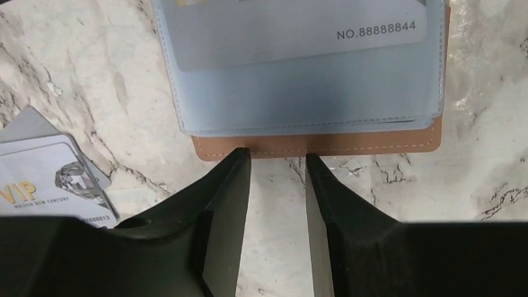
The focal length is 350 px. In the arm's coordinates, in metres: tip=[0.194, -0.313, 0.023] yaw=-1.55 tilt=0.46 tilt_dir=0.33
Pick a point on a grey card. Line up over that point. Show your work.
Grey card: at (29, 125)
Going straight down, the gripper lands at: (277, 154)
Error right in the picture ~ -0.123 m
Error up in the picture ~ 0.007 m
Picture right, in the arm's axes = (cos(yaw), sin(yaw)) = (cos(-1.55), sin(-1.55)) = (0.021, -1.000)
Picture up, in the arm's axes = (-sin(yaw), cos(yaw)) = (1.000, 0.021)
Move = error right * picture right + error up * picture up = -0.123 * (0.021, -1.000) + 0.007 * (1.000, 0.021) = (0.004, 0.123) m
Goal = tip + move = (0.194, -0.313) + (0.004, 0.123) = (0.198, -0.190) m
Length of the move = sqrt(0.004**2 + 0.123**2) = 0.123 m
Lined up to begin with (within 0.02 m)? 0.123 >= 0.02, so no
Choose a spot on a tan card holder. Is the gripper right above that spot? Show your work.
Tan card holder: at (406, 141)
Going straight down, the gripper lands at: (277, 154)
Error right in the picture ~ 0.054 m
Error up in the picture ~ 0.011 m
Picture right, in the arm's axes = (cos(yaw), sin(yaw)) = (cos(-1.55), sin(-1.55)) = (0.021, -1.000)
Picture up, in the arm's axes = (-sin(yaw), cos(yaw)) = (1.000, 0.021)
Move = error right * picture right + error up * picture up = 0.054 * (0.021, -1.000) + 0.011 * (1.000, 0.021) = (0.012, -0.054) m
Goal = tip + move = (0.194, -0.313) + (0.012, -0.054) = (0.206, -0.367) m
Length of the move = sqrt(0.012**2 + (-0.054)**2) = 0.055 m
Lined up (within 0.02 m)? 0.055 >= 0.02, so no
